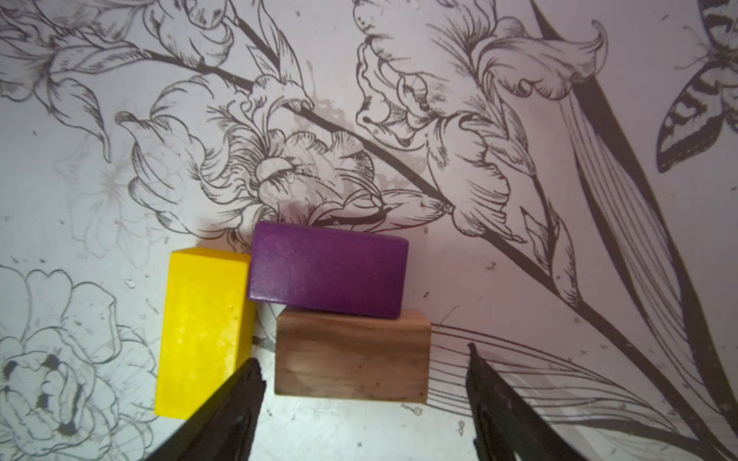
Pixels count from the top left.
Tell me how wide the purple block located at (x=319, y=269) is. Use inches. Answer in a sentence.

Side to side, the width of the purple block located at (x=319, y=269) is about 1.2 in.

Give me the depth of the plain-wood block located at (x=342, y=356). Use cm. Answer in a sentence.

The range from the camera to the plain-wood block located at (x=342, y=356) is 10.2 cm.

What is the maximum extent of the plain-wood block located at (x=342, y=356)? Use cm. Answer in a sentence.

Measured along its longest side, the plain-wood block located at (x=342, y=356) is about 6.0 cm.

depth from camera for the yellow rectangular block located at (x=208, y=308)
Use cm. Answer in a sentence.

In camera coordinates, the yellow rectangular block located at (x=208, y=308) has a depth of 10.0 cm.

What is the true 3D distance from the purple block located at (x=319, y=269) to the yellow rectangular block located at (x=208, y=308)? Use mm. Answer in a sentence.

The distance from the purple block located at (x=319, y=269) to the yellow rectangular block located at (x=208, y=308) is 44 mm.

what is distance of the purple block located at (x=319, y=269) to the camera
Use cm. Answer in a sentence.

The distance between the lens and the purple block located at (x=319, y=269) is 10.0 cm.

